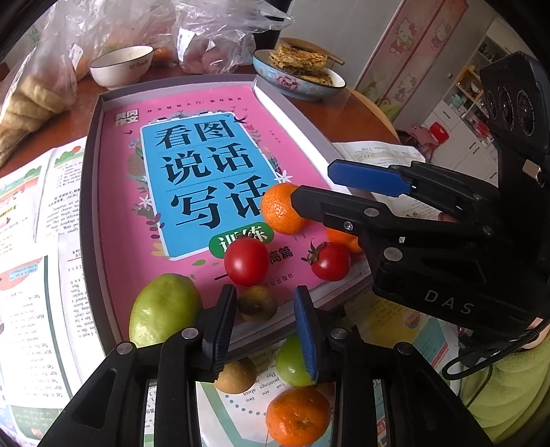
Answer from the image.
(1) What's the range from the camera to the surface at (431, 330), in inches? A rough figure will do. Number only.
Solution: 7
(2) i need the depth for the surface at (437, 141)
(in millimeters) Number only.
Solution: 2124
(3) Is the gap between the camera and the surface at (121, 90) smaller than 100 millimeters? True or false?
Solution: False
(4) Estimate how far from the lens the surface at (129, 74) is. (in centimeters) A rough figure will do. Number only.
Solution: 22
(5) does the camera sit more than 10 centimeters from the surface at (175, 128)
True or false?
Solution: True
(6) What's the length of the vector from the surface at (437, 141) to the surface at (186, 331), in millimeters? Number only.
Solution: 3140
